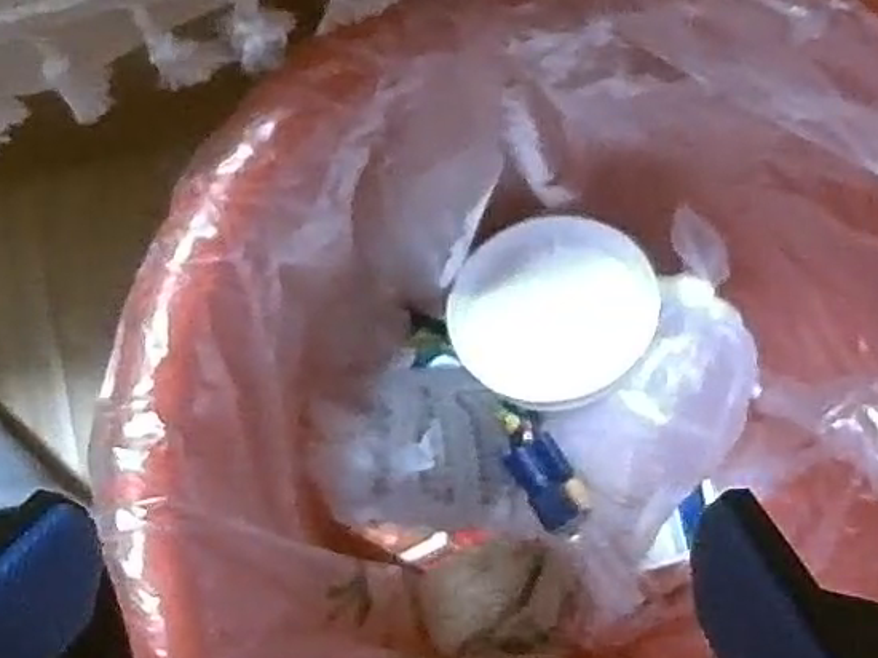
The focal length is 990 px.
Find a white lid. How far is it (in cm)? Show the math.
Position in the image: (557, 297)
Edges: (481, 380), (624, 237)
Size in the image = √((624 − 481)² + (380 − 237)²) = 202 px
Real size ≈ 8.6 cm
Distance = focal length × real size ÷ size in the image = 990 × 8.6 ÷ 202 = 42.1 cm
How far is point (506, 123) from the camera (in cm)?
30.2
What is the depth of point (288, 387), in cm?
30.9
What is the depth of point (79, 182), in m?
0.521
